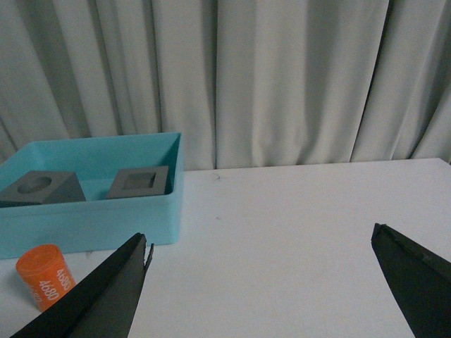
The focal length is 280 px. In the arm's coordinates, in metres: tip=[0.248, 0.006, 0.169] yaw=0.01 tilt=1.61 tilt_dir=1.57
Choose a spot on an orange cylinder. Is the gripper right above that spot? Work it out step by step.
Orange cylinder: at (46, 277)
Spot straight below the gripper: below the image
Offset right in the image ≈ -0.226 m
Offset up in the image ≈ 0.155 m
Image right, in the arm's axes = (cos(yaw), sin(yaw)) = (cos(0.01), sin(0.01)) = (1.000, 0.010)
Image up, in the arm's axes = (-sin(yaw), cos(yaw)) = (-0.010, 1.000)
Move = offset right × image right + offset up × image up = -0.226 × (1.000, 0.010) + 0.155 × (-0.010, 1.000) = (-0.228, 0.153) m
Goal = tip + move = (0.248, 0.006) + (-0.228, 0.153) = (0.020, 0.159) m
Distance to move = √((-0.228)² + 0.153²) = 0.275 m
Lined up (within 0.02 m)? 0.275 ≥ 0.02, so no
